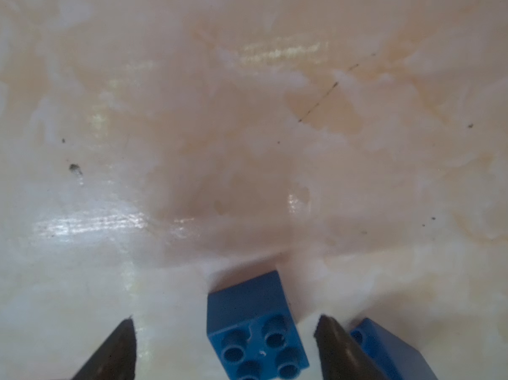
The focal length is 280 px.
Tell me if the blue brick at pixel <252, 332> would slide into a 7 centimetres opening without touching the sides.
yep
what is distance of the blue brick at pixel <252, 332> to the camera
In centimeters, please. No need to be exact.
It's 10 centimetres away.
